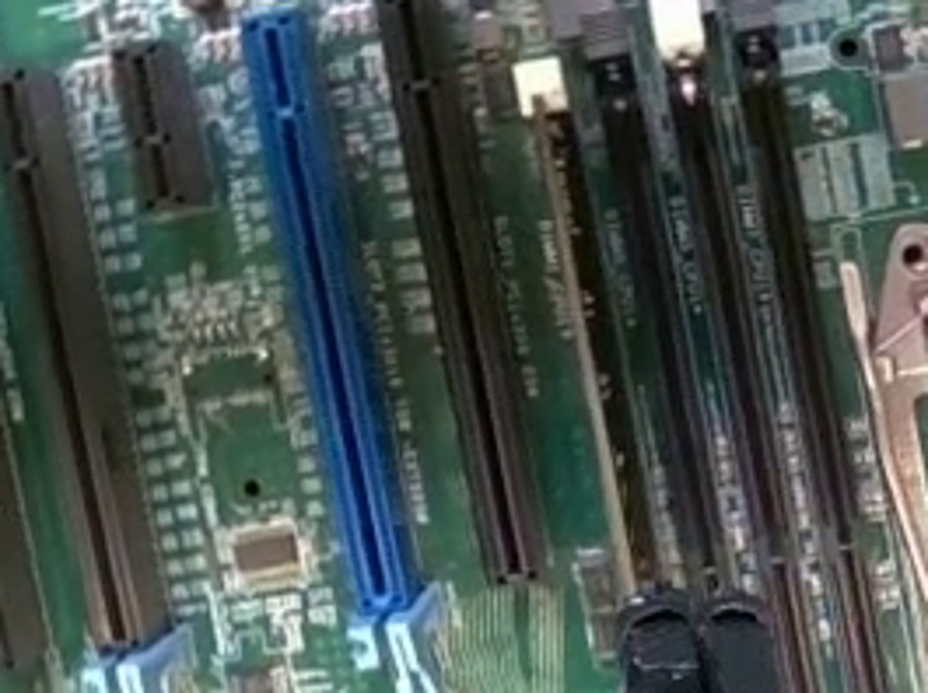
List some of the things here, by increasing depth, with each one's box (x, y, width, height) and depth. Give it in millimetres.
1. white plastic connector: [511, 56, 60, 63]; 189 mm
2. black RAM slot: [112, 38, 105, 176]; 202 mm
3. blue PCIe slot: [242, 10, 182, 610]; 203 mm
4. black PCIe slot: [588, 56, 147, 532]; 206 mm
5. black PCIe slot: [536, 105, 126, 483]; 207 mm

